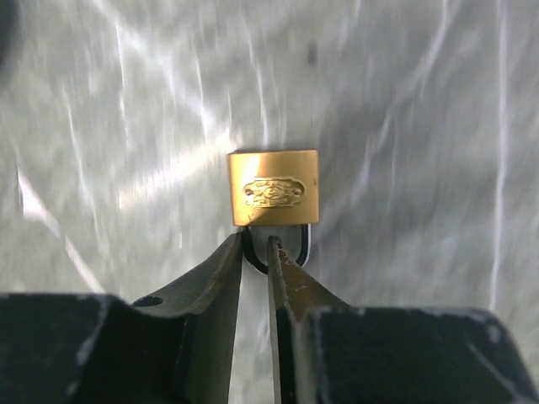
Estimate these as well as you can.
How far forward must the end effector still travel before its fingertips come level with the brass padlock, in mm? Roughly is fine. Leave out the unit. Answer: 12
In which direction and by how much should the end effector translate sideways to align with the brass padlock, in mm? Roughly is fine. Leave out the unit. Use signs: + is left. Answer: -8
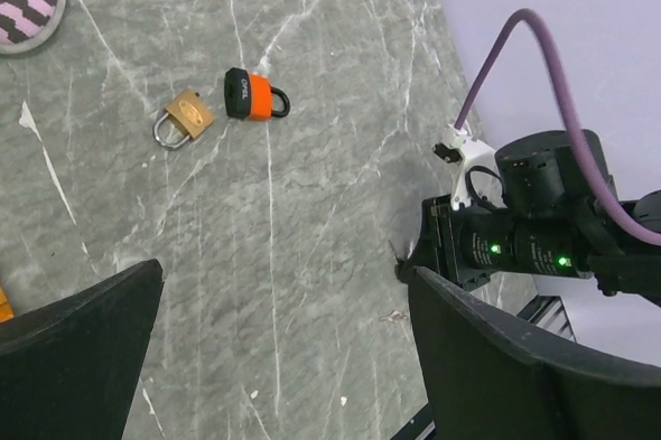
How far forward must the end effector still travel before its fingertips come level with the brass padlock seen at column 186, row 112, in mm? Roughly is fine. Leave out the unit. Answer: 242
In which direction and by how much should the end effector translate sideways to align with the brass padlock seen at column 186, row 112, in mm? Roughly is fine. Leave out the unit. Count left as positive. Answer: 100
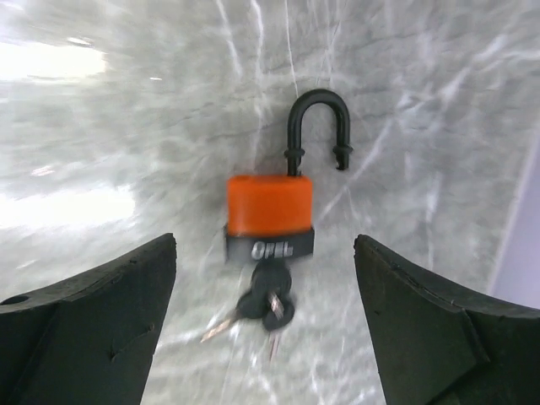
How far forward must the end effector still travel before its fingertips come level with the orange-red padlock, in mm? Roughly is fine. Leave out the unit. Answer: 13
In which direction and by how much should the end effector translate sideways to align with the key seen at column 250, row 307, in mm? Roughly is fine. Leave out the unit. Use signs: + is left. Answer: 11
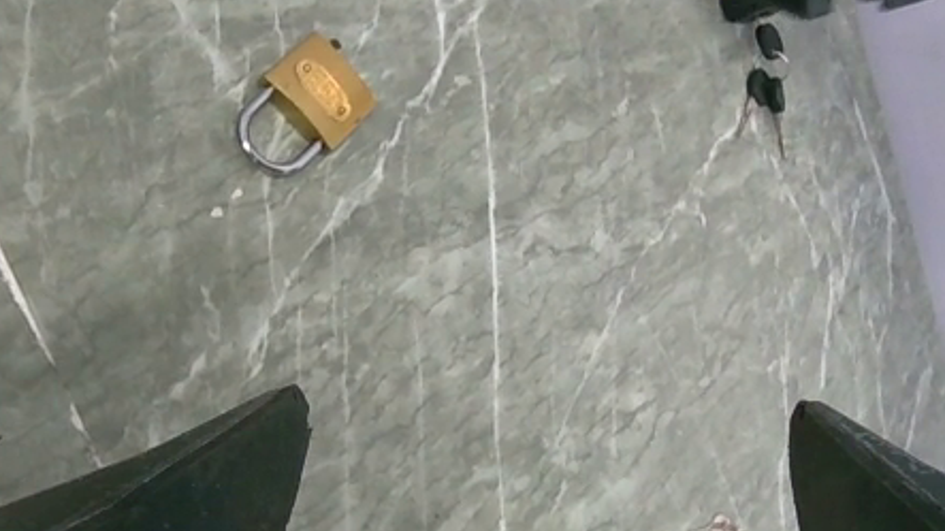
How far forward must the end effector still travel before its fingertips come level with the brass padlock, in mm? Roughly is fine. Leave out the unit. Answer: 189
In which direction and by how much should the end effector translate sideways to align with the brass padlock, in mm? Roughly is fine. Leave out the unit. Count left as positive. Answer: 99
